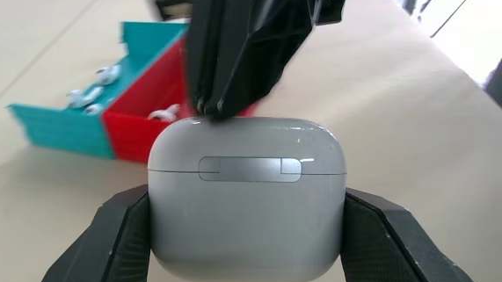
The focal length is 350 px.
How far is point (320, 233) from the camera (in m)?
0.087
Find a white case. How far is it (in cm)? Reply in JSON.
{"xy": [247, 201], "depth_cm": 8.7}
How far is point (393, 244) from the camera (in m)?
0.067
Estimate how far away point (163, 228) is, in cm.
8.9
